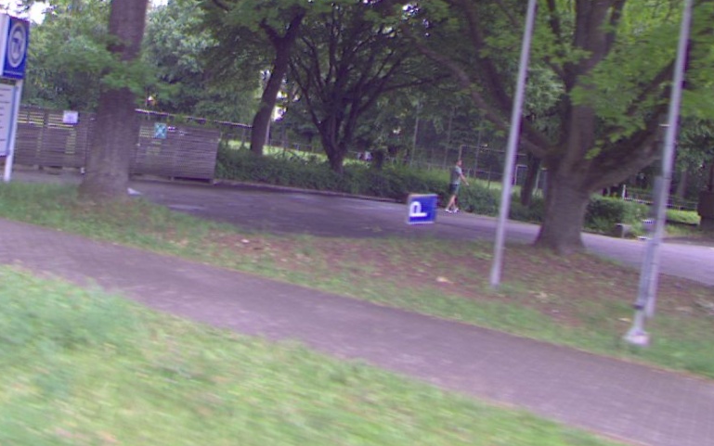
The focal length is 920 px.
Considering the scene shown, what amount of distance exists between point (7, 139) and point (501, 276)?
8552mm

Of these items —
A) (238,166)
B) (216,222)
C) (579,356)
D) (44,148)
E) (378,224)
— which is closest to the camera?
(579,356)

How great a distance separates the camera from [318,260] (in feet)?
42.4

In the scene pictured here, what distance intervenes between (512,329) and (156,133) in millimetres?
17386

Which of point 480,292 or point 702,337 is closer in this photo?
point 702,337

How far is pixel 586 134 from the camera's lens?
54.5 ft

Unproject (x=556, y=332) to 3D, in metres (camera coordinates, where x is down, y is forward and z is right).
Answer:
(1.13, 10.67, 2.14)

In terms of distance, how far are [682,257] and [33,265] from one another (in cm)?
1888

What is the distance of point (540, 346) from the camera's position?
9.62 metres

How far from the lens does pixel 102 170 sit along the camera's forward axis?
14.3 metres

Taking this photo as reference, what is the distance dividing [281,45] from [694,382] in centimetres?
2216

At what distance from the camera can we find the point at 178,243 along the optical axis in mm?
12753

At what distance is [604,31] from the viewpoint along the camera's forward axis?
51.9 ft

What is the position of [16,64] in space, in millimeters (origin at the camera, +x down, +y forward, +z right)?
(-2603, 15028, -5876)

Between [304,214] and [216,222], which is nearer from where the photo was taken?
[216,222]

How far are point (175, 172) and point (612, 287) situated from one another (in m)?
15.1

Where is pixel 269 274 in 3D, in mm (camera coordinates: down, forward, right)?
(609, 11340, -1096)

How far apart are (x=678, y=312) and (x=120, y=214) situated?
8.09 m

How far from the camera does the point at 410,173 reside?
116ft

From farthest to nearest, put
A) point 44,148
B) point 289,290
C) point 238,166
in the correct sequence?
point 238,166 → point 44,148 → point 289,290

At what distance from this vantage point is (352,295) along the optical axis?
35.8 feet

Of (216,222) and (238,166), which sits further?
(238,166)

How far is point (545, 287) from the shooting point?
1392 cm
